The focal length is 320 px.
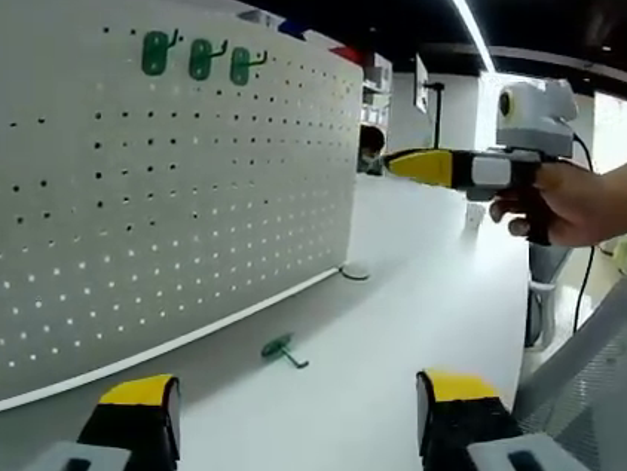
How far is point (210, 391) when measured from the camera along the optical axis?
0.902 ft

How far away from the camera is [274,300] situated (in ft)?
1.498

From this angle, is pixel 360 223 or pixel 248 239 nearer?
pixel 248 239

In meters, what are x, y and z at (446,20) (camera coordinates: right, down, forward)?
(1.871, -2.918, 3.279)

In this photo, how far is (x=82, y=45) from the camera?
0.168 m

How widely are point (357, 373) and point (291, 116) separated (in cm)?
32.4

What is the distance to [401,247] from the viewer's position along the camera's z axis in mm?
747

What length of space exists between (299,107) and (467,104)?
5.753 m

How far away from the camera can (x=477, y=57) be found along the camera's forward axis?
435.2 cm

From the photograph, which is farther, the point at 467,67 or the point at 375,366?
the point at 467,67

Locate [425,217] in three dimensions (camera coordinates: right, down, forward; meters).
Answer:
(0.399, -0.062, 1.069)

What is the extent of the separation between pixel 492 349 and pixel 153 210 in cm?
44.8

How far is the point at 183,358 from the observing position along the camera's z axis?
0.314 m

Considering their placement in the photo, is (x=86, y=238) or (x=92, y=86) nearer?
(x=92, y=86)

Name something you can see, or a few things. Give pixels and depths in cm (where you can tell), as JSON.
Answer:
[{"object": "white pegboard mounting plate", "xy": [98, 195], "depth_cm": 22.4}, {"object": "white table", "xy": [306, 447], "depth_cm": 22.4}, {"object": "cable", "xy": [352, 272]}]

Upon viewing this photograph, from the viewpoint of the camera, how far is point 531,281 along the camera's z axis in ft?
2.428

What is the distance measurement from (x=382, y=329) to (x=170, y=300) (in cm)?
27.6

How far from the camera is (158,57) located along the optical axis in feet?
0.749
